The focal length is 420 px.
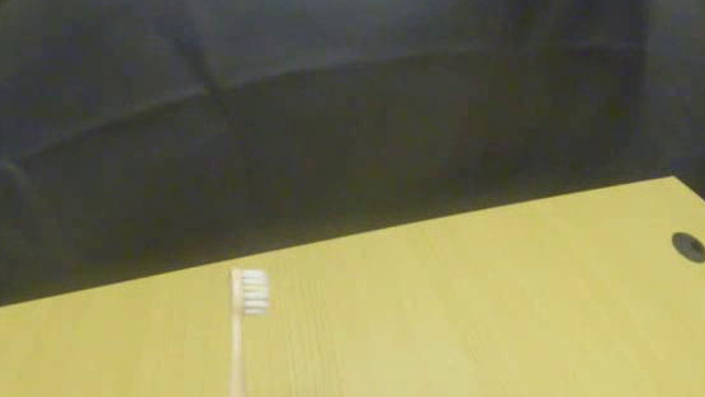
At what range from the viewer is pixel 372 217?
0.54 metres

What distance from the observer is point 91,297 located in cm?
39.8

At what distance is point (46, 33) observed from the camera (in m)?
0.35

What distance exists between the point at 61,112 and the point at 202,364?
385 mm

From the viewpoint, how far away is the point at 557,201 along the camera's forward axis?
1.583ft

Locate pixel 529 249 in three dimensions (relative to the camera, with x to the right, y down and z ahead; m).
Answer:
(0.192, 0.050, 0.405)

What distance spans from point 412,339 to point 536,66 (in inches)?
16.36

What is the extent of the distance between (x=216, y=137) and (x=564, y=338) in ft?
1.43

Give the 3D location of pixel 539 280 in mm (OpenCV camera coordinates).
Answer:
(186, 78, 361)

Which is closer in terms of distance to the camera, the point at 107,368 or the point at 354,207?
the point at 107,368

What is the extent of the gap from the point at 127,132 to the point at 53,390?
13.63 inches

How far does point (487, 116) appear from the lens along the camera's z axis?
1.636 feet

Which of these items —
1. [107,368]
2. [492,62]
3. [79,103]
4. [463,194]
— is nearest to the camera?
[107,368]

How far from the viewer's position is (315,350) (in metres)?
0.31

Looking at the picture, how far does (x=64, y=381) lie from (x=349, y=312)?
0.965ft

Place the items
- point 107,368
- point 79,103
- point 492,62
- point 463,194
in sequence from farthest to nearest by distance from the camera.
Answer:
point 463,194 → point 492,62 → point 79,103 → point 107,368

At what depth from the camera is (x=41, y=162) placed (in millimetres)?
420

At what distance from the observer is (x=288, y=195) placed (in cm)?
51.1

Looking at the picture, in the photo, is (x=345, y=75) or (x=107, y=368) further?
(x=345, y=75)

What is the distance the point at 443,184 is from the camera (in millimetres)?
533

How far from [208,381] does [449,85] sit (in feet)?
1.46

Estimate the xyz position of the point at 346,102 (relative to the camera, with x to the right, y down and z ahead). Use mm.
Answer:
(-2, -128, 467)

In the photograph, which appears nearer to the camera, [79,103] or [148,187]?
[79,103]
